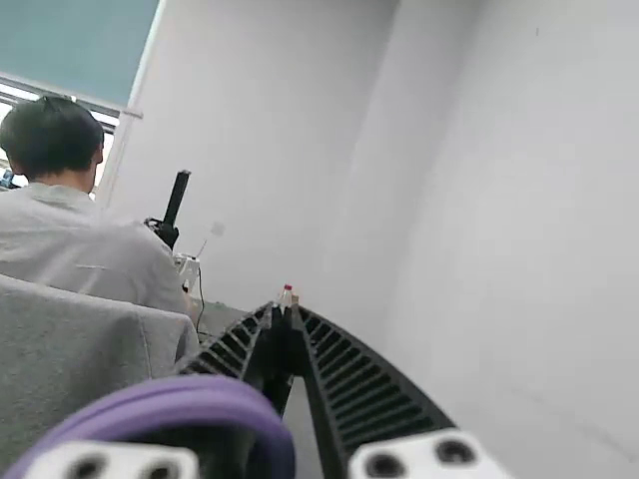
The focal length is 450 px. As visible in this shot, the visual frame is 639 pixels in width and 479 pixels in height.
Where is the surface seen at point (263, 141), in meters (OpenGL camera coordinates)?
(-0.217, 0.406, -1.945)

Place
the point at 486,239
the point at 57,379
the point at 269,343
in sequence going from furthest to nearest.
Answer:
1. the point at 486,239
2. the point at 57,379
3. the point at 269,343

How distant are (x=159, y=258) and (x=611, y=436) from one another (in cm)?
78.0

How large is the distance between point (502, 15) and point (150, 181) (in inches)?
56.64

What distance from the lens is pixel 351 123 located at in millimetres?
1959

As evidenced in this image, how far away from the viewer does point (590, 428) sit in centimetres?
65.4

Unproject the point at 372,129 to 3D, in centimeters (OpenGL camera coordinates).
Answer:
(23.6, 42.0, -178.5)

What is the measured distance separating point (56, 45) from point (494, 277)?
6.579 ft

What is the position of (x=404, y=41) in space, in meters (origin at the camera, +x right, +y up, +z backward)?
(0.349, 0.740, -1.726)

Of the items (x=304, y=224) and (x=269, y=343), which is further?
(x=304, y=224)

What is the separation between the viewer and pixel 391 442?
0.08 m

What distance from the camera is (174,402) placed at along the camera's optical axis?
0.275ft

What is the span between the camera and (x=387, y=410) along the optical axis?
90 mm

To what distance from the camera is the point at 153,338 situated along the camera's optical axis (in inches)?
24.10

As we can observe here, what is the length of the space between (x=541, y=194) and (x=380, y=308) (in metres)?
0.82

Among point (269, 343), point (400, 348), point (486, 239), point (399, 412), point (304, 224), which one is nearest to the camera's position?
point (399, 412)

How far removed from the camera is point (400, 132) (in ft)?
5.59

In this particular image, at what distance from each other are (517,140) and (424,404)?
1127 millimetres

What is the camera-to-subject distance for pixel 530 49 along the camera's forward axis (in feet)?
3.70

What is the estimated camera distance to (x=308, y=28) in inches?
77.37

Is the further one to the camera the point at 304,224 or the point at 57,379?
the point at 304,224

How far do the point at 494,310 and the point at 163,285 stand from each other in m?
0.70
